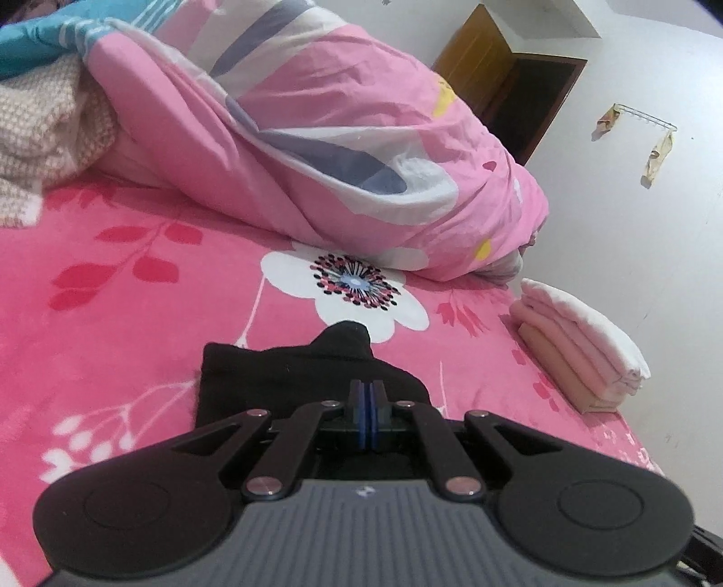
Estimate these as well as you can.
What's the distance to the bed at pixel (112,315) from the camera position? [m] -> Approx. 0.198m.
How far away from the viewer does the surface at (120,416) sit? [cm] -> Approx. 14.7cm.
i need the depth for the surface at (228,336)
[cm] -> Approx. 25.6cm.
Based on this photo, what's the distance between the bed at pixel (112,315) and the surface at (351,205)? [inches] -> Approx. 12.0in.
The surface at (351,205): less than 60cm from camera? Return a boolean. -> True
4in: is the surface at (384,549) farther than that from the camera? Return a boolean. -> False
